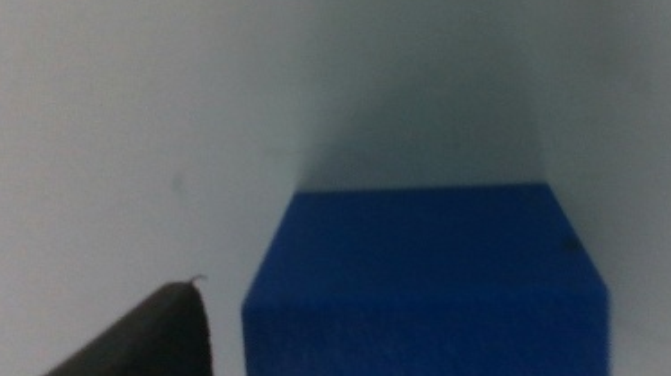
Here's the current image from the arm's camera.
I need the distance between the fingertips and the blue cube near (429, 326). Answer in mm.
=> 8 millimetres
